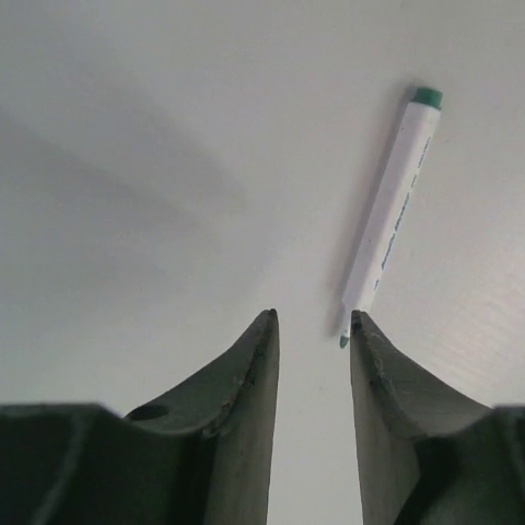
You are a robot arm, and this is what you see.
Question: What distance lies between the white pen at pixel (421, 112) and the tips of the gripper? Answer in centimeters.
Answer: 8.8 cm

